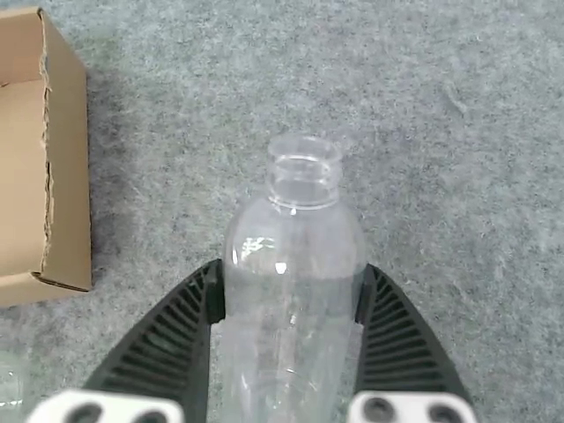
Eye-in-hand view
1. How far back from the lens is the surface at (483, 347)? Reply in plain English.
In this image, the depth of the surface at (483, 347) is roughly 21.6 cm.
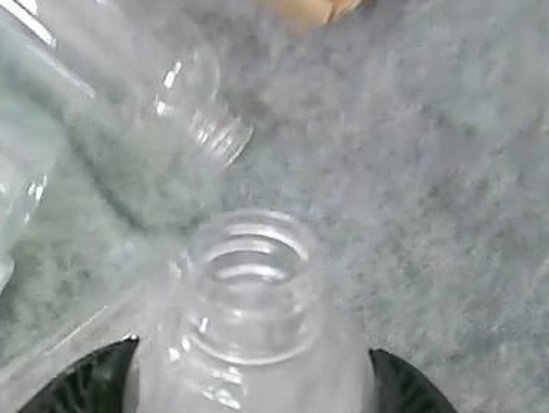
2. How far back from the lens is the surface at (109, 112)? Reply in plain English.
In this image, the depth of the surface at (109, 112) is roughly 22.6 cm.
